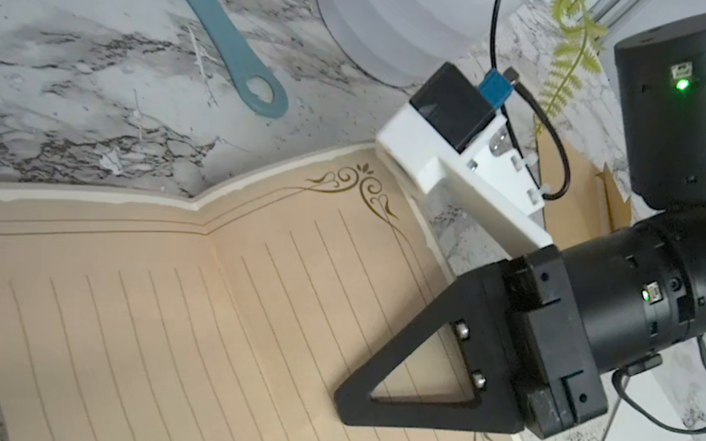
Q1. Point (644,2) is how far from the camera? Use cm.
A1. 80.4

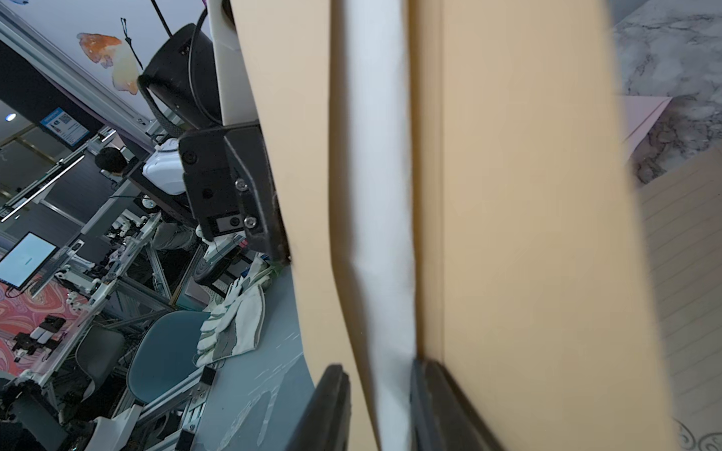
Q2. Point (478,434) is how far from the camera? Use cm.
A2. 7.6

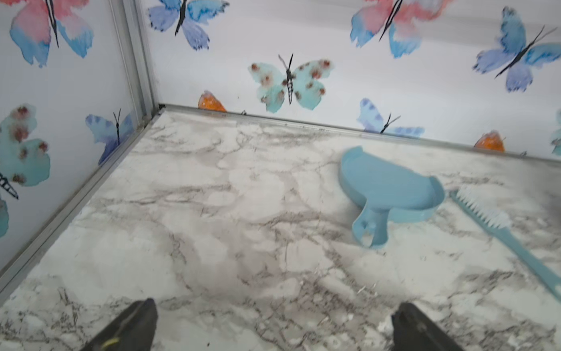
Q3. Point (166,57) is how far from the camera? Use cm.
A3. 47.8

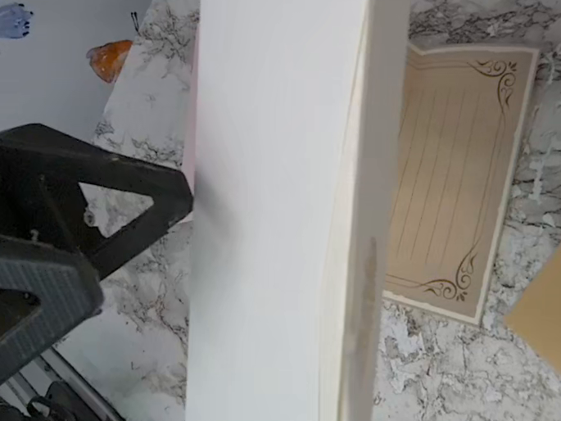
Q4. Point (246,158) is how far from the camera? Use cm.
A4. 15.1

